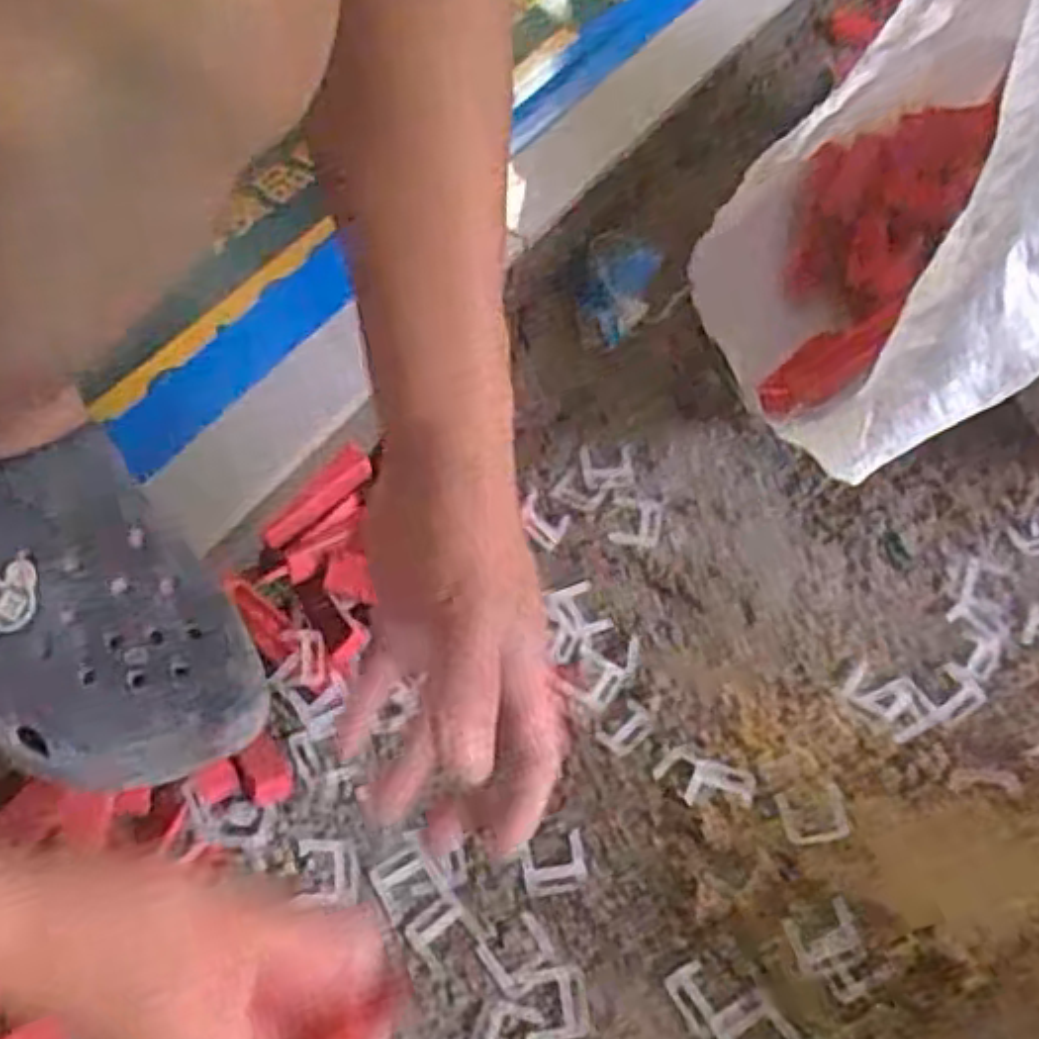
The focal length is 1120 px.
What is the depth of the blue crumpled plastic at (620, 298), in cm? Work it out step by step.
Edge pixels: (611, 233), (611, 348)
Physical size ~ 7.5 cm
Size in the image = 348 - 233 = 115 px
Distance from the camera = focal length * physical size / size in the image = 1120 * 7.5 / 115 = 73.0 cm
